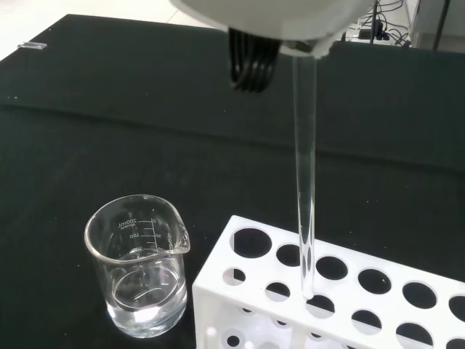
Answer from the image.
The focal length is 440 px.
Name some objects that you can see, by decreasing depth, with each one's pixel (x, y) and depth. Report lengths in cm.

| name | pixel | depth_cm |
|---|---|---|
| glass beaker | [137, 243] | 37.8 |
| white test tube rack | [361, 301] | 28.8 |

